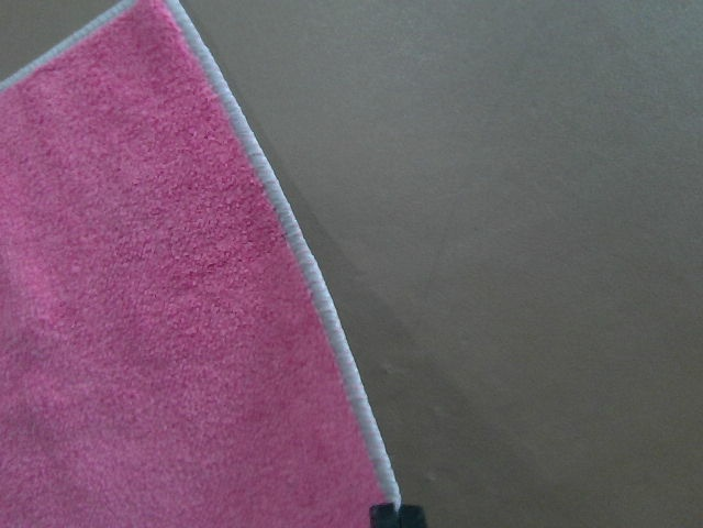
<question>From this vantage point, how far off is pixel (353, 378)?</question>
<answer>7.2 inches</answer>
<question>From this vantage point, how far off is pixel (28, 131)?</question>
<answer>8.5 inches</answer>
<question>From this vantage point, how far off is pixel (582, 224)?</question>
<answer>7.1 inches</answer>
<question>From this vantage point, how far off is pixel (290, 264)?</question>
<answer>7.6 inches</answer>
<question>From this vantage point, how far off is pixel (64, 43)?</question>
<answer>8.5 inches</answer>
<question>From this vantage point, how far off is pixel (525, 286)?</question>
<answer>7.1 inches</answer>
